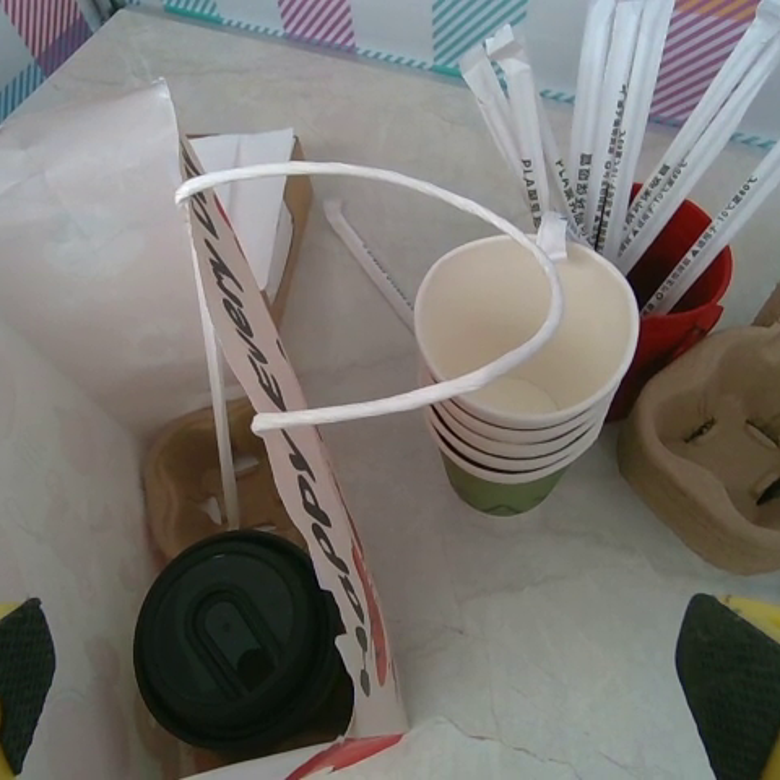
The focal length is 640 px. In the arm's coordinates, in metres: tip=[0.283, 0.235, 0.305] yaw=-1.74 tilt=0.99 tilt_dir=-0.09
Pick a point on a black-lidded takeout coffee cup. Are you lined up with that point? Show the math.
Black-lidded takeout coffee cup: at (241, 650)
Where the gripper would land if lowered vertically: (425, 724)
Gap right in the image ≈ -0.069 m
Gap up in the image ≈ 0.022 m
Image right, in the arm's axes = (cos(yaw), sin(yaw)) = (cos(-1.74), sin(-1.74)) = (-0.168, -0.986)
Image up, in the arm's axes = (-sin(yaw), cos(yaw)) = (0.986, -0.168)
Move = gap right × image right + gap up × image up = -0.069 × (-0.168, -0.986) + 0.022 × (0.986, -0.168) = (0.033, 0.064) m
New position = tip + move = (0.283, 0.235) + (0.033, 0.064) = (0.316, 0.299) m
Distance to move = √(0.033² + 0.064²) = 0.072 m
Lined up (within 0.02 m)? 0.072 ≥ 0.02, so no
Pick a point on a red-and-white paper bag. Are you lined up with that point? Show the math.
Red-and-white paper bag: at (4, 374)
Where the gripper would land if lowered vertically: (425, 724)
Gap right in the image ≈ -0.169 m
Gap up in the image ≈ 0.128 m
Image right, in the arm's axes = (cos(yaw), sin(yaw)) = (cos(-1.74), sin(-1.74)) = (-0.168, -0.986)
Image up, in the arm's axes = (-sin(yaw), cos(yaw)) = (0.986, -0.168)
Move = gap right × image right + gap up × image up = -0.169 × (-0.168, -0.986) + 0.128 × (0.986, -0.168) = (0.155, 0.145) m
New position = tip + move = (0.283, 0.235) + (0.155, 0.145) = (0.438, 0.380) m
Distance to move = √(0.155² + 0.145²) = 0.212 m
Lined up (within 0.02 m)? 0.212 ≥ 0.02, so no
